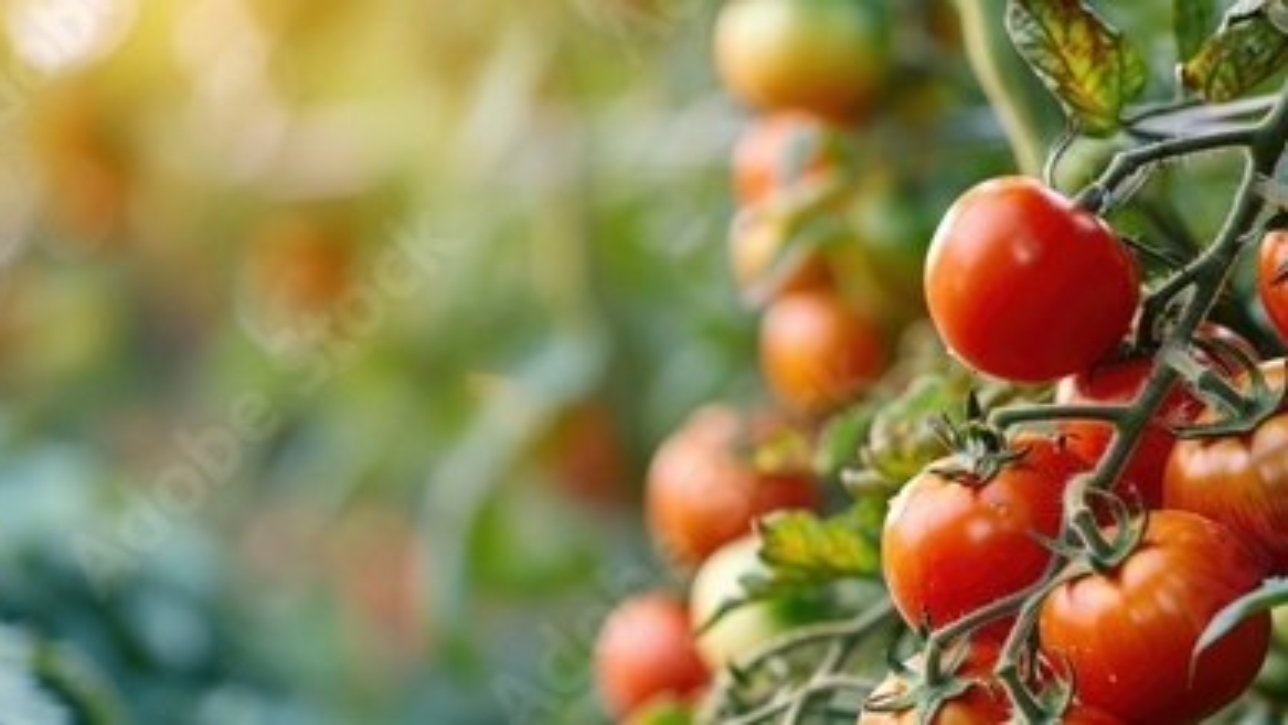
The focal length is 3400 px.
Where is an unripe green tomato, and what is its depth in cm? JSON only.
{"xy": [743, 617], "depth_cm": 138.2}
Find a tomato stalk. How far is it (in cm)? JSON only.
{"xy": [1183, 332], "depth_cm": 97.1}
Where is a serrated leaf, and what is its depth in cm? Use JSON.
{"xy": [1286, 584], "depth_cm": 89.9}
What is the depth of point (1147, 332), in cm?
100.6
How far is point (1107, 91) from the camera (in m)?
1.045
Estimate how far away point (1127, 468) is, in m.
1.001
